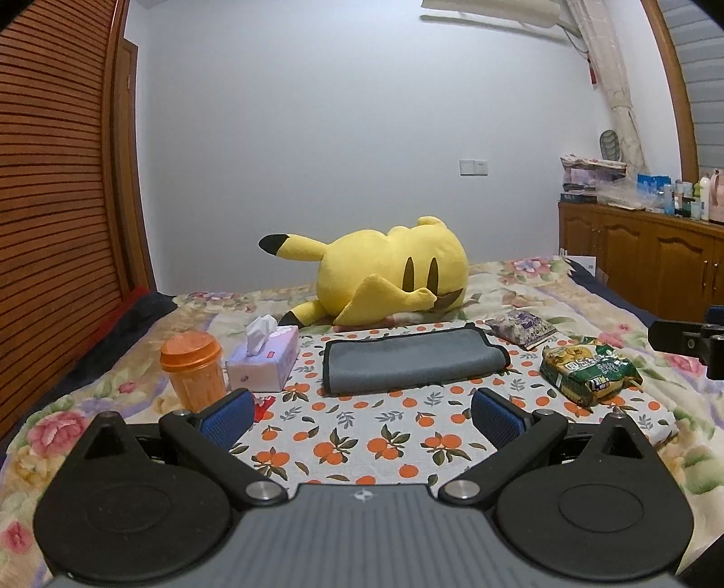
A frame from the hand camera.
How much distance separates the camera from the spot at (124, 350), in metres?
0.63 metres.
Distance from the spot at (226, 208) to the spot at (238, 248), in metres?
0.24 metres.
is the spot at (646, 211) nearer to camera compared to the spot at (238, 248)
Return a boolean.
True
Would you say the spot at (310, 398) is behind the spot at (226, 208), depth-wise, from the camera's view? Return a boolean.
False
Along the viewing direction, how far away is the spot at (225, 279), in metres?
1.86 metres.
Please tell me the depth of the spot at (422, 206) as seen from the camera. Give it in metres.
1.80 metres.
